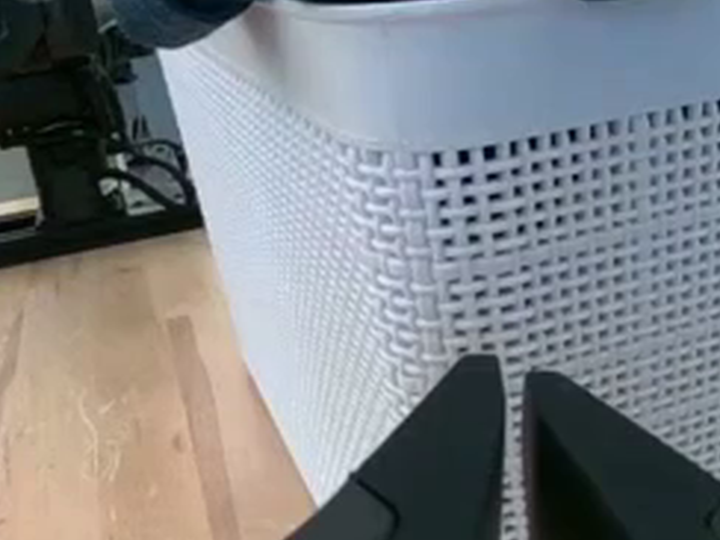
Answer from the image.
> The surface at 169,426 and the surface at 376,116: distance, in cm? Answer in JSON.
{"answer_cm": 33.5}
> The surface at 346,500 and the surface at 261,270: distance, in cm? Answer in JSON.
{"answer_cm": 25.3}
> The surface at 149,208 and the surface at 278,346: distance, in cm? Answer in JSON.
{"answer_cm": 43.6}
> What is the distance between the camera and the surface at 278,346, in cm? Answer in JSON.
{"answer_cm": 34.3}
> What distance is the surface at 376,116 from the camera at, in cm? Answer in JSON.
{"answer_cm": 16.6}
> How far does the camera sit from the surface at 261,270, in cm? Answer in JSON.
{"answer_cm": 32.3}
